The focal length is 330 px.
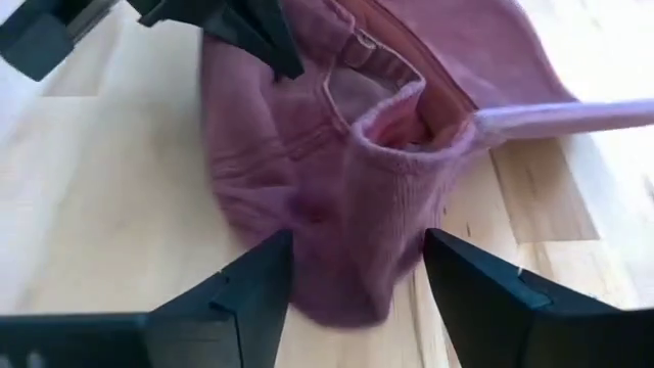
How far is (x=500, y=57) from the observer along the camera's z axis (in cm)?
19.9

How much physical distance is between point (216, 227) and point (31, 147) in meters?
0.12

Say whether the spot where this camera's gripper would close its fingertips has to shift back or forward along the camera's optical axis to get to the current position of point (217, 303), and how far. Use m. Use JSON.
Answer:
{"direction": "back", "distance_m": 0.050}

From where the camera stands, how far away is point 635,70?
8.67 inches

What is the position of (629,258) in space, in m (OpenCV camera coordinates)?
(0.145, 0.036, 0.160)

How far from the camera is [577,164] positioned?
0.18 meters

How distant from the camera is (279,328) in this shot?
8.8 centimetres

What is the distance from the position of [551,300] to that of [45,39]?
0.621 feet

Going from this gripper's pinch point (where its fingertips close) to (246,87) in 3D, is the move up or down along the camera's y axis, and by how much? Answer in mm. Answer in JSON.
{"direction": "up", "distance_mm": 67}

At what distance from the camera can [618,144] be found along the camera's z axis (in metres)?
0.19

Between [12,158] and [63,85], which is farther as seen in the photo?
[63,85]

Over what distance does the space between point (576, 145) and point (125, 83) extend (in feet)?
0.89

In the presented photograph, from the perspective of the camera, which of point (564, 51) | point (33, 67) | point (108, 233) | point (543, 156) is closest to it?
point (33, 67)

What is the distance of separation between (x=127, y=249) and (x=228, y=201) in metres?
0.05

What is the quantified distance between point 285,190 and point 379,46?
0.10 metres

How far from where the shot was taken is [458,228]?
0.541 feet

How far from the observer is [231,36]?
16.0 cm

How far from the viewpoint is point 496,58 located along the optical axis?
19.8 centimetres

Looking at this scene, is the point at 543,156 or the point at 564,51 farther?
the point at 564,51

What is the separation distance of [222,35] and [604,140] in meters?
0.22

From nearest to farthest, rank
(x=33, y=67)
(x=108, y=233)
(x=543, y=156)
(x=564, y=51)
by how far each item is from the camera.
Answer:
1. (x=33, y=67)
2. (x=108, y=233)
3. (x=543, y=156)
4. (x=564, y=51)

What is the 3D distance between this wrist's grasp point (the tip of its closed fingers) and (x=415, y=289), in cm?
5.8

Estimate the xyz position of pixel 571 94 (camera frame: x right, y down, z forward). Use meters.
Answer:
(0.139, -0.053, 0.191)

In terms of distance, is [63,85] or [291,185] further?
[63,85]

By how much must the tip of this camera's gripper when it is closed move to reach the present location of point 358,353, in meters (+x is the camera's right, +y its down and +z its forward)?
(0.000, 0.052, 0.029)

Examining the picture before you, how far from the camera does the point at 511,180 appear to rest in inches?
7.03

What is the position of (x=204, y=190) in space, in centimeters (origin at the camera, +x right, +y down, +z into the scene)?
(-6.6, 0.3, 17.0)
